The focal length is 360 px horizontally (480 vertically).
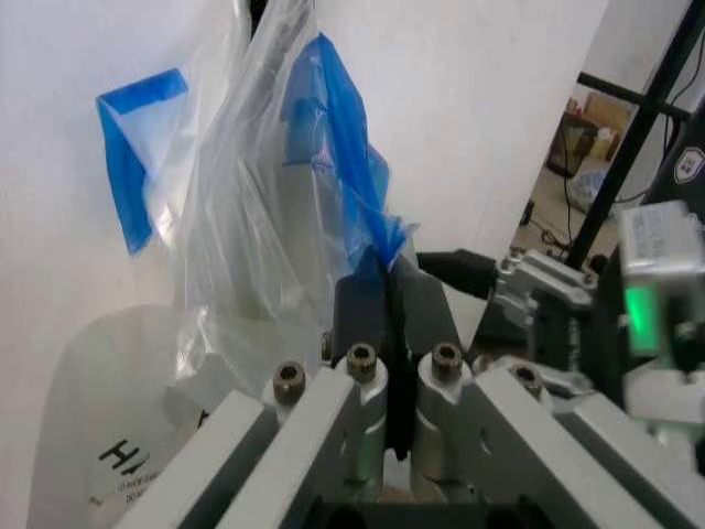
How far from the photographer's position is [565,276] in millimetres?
237

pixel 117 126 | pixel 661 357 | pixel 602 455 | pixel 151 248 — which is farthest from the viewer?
pixel 151 248

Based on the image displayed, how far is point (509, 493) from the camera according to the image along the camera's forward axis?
2.67 inches

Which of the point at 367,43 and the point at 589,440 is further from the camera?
the point at 367,43

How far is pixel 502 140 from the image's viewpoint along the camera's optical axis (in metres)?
0.53

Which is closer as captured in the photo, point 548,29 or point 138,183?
point 138,183

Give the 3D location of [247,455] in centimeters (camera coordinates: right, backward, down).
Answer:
(-2.0, -7.0, 2.8)

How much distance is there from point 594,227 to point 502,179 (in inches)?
33.87

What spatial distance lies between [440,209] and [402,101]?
156mm

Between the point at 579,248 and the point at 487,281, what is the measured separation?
47.97 inches

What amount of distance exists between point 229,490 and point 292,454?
0.01 meters

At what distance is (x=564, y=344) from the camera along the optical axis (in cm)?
21.6

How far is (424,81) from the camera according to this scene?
0.41 metres

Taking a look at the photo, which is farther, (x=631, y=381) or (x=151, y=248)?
(x=151, y=248)

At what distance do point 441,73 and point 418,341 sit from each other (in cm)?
39.0

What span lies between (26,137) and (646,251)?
386 mm

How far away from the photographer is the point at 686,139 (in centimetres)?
56.7

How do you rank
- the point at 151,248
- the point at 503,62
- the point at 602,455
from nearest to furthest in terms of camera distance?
the point at 602,455 < the point at 151,248 < the point at 503,62

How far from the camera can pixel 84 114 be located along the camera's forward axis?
0.27m

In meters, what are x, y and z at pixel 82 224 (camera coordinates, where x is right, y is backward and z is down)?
(-0.224, -0.295, -0.026)

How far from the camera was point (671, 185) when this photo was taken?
587 millimetres

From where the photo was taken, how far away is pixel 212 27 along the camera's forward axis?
28.5 cm

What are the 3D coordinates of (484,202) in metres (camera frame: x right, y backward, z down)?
(0.213, -0.572, -0.076)
